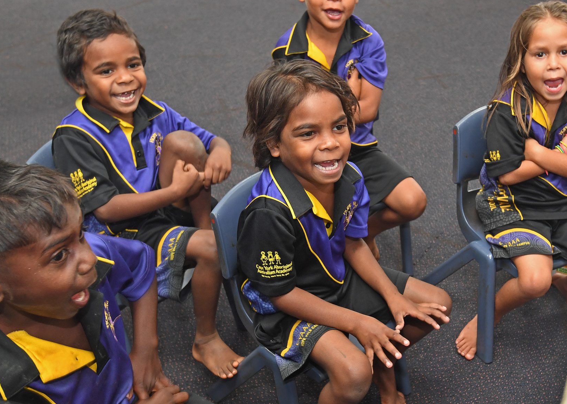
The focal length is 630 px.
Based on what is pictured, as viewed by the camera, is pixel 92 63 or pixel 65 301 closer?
pixel 65 301

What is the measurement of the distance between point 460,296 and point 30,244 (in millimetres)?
1345

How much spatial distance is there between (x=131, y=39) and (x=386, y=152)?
1255 millimetres

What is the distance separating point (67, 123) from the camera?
1.67 meters

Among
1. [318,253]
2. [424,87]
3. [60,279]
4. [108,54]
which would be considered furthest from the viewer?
[424,87]

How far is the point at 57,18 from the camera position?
4.14m

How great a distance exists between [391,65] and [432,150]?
0.90 m

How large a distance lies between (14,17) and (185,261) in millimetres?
3216

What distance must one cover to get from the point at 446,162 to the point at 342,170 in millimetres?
1219

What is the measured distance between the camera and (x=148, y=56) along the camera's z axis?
11.7 feet

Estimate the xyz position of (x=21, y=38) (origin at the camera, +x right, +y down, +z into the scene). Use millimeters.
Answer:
(-1538, -959, 3919)

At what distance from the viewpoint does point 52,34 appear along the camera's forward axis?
3.95 metres

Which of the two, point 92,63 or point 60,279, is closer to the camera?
point 60,279

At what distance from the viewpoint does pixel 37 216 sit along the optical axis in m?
1.04

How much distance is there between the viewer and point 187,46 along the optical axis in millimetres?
3715

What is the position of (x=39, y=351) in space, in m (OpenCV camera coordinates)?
(-0.40, 0.25, 1.07)

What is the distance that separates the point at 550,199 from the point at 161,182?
1063 mm

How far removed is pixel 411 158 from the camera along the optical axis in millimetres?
2608

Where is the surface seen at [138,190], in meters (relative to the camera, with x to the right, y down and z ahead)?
(-0.38, -0.03, 1.72)

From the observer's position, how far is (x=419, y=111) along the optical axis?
294cm

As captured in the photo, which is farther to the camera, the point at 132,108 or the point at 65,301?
the point at 132,108

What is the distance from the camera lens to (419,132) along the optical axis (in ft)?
9.15

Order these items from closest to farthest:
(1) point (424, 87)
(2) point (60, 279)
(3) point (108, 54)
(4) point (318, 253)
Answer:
(2) point (60, 279) → (4) point (318, 253) → (3) point (108, 54) → (1) point (424, 87)
